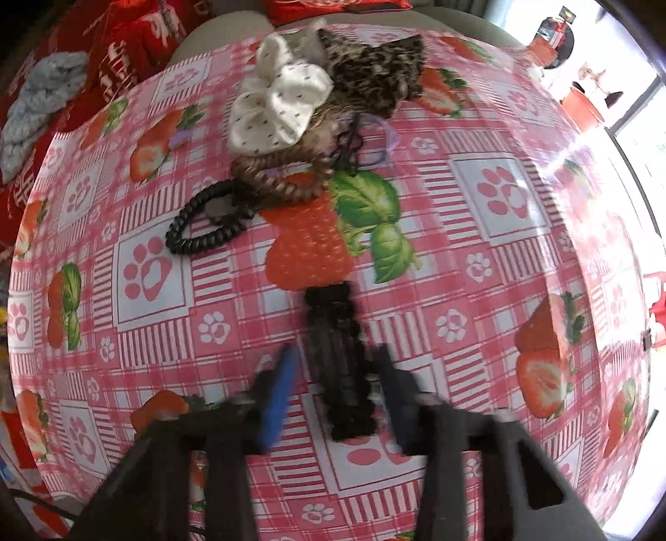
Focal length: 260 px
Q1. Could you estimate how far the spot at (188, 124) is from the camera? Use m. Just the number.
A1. 0.166

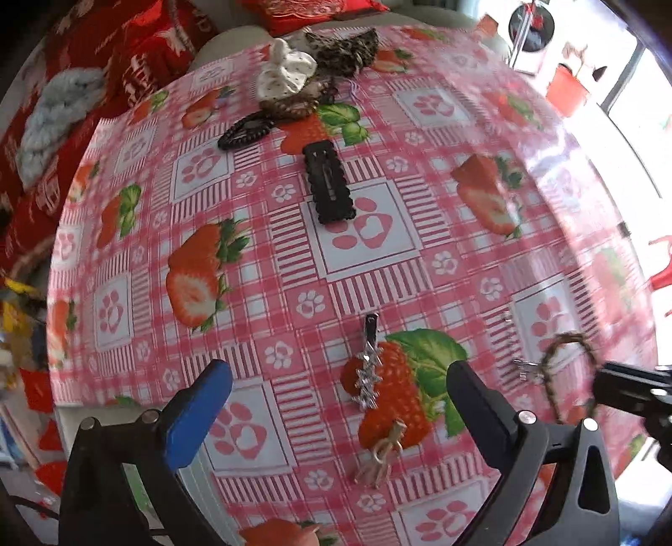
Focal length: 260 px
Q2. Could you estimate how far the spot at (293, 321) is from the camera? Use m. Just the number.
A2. 0.173

